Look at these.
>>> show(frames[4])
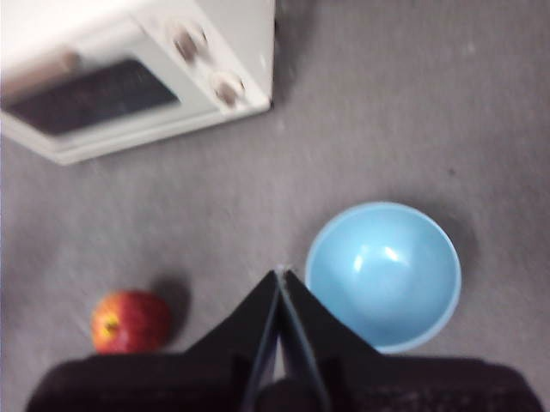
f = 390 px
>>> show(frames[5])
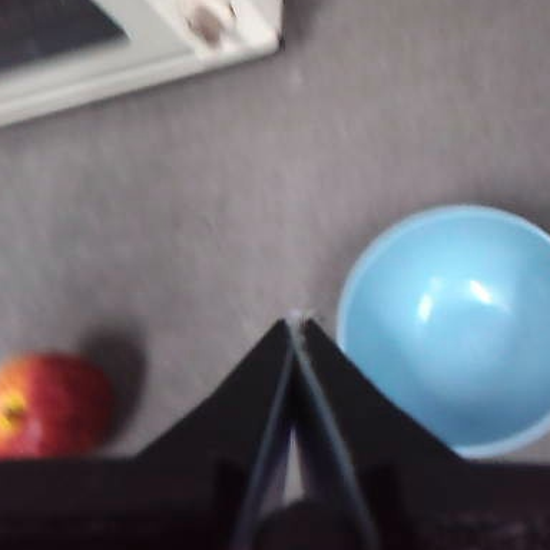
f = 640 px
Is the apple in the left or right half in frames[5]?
left
